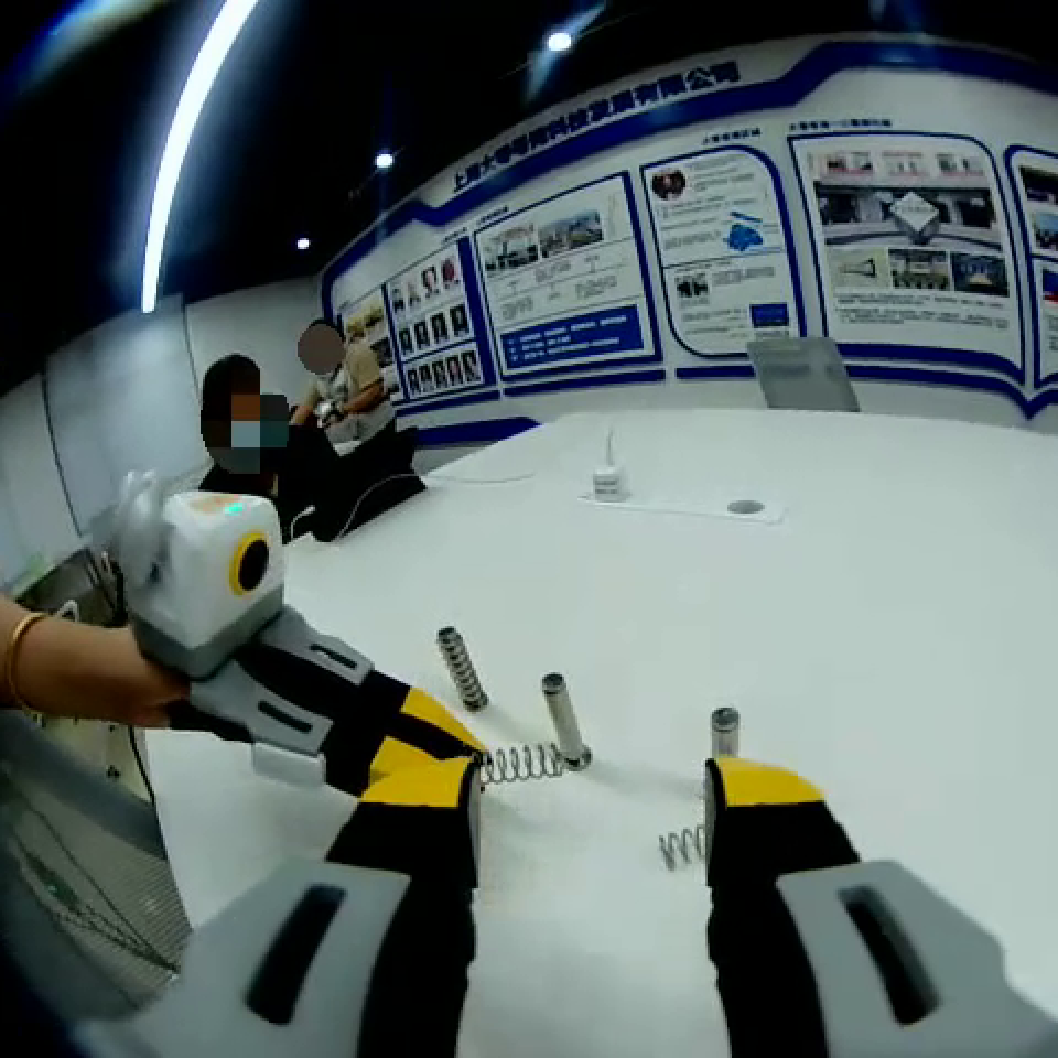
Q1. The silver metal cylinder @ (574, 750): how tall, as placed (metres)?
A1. ~0.055 m

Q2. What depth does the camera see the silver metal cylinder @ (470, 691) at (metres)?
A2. ~0.272 m

